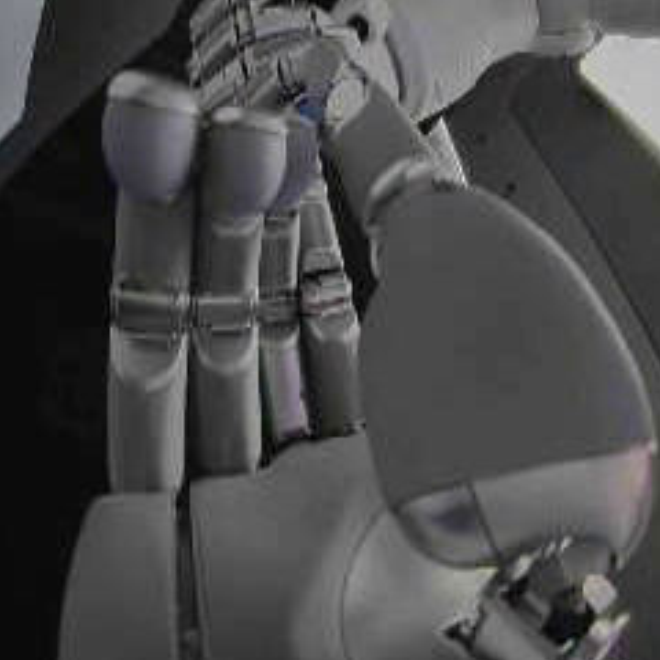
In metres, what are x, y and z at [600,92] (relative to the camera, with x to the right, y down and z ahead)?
(1.480, -0.973, 1.463)

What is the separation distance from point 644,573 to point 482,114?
2.478 metres

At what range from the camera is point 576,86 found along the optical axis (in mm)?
1685

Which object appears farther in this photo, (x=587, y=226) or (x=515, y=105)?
(x=515, y=105)

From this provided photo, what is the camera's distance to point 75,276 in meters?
0.683

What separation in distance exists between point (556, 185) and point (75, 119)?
7.061ft

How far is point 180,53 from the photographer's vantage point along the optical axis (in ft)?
3.676

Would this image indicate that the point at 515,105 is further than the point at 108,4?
Yes

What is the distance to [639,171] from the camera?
1300mm

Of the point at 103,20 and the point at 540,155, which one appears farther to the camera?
the point at 540,155

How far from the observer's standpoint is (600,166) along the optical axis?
1493 millimetres

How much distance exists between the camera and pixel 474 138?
237.3 centimetres

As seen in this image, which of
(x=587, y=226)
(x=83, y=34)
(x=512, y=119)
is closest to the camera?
(x=83, y=34)

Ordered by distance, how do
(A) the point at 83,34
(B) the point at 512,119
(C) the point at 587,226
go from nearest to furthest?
(A) the point at 83,34 → (C) the point at 587,226 → (B) the point at 512,119

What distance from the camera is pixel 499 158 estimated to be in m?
2.137

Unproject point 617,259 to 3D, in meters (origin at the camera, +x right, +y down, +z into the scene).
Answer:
(1.312, -0.192, 1.358)

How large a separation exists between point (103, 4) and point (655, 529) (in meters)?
1.891

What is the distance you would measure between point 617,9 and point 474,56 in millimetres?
187

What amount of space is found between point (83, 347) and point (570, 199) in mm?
2088

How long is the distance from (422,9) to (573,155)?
195.5 cm

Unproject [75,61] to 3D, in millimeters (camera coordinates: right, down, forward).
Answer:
(-290, -211, 306)

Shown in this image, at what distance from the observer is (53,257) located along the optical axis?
25.61 inches

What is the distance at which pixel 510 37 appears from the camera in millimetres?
288
